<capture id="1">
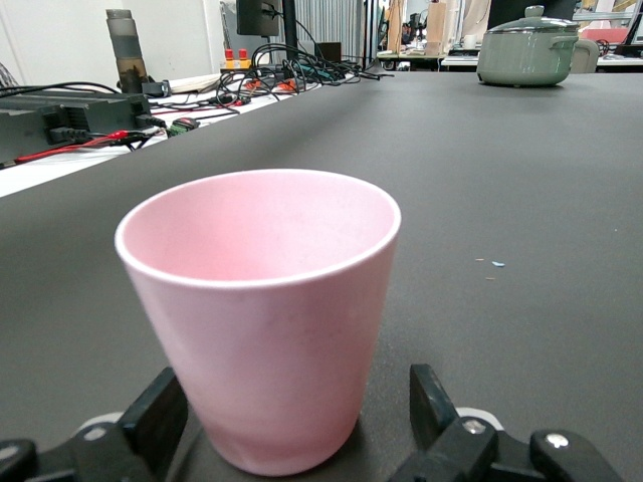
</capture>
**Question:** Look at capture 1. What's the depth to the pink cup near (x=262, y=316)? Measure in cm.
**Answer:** 8.1

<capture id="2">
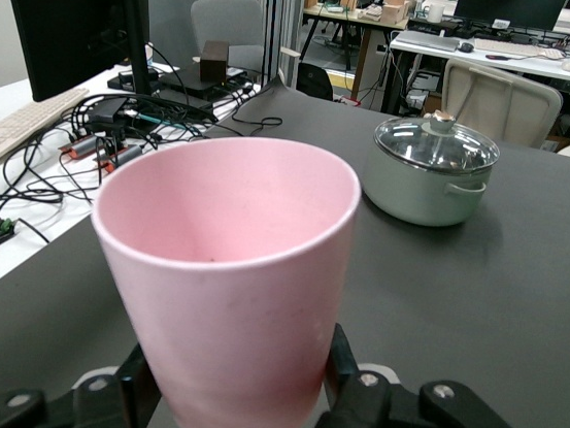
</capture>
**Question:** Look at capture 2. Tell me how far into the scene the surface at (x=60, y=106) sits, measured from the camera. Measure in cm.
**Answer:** 106.4

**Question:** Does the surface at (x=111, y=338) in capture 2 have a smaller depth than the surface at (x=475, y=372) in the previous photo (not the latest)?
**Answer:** No

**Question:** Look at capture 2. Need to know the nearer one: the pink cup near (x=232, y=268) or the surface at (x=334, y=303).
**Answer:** pink cup near (x=232, y=268)

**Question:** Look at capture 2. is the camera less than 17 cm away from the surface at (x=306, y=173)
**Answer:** Yes

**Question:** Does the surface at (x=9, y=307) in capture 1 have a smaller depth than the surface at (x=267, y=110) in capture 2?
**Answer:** Yes

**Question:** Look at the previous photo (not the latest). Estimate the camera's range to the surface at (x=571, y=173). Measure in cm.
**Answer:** 39.6

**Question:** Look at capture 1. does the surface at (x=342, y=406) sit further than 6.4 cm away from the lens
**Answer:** Yes

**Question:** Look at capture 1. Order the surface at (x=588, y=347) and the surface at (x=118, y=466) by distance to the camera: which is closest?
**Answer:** surface at (x=118, y=466)

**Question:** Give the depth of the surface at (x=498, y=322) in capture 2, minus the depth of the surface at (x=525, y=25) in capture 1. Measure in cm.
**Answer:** -39.3

